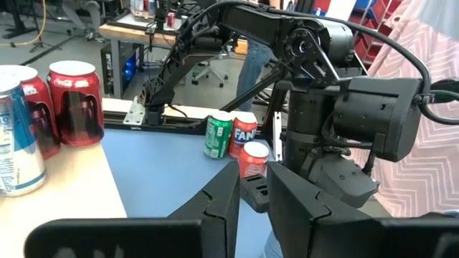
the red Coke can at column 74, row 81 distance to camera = 11.9 inches
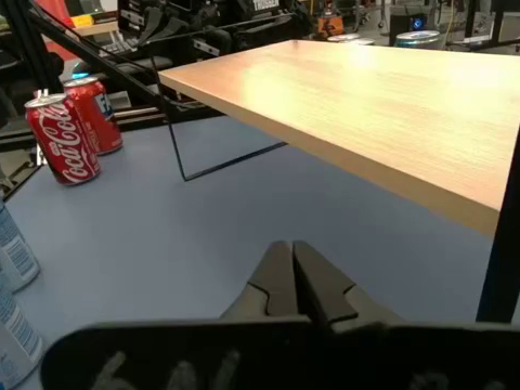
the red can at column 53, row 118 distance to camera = 19.2 inches
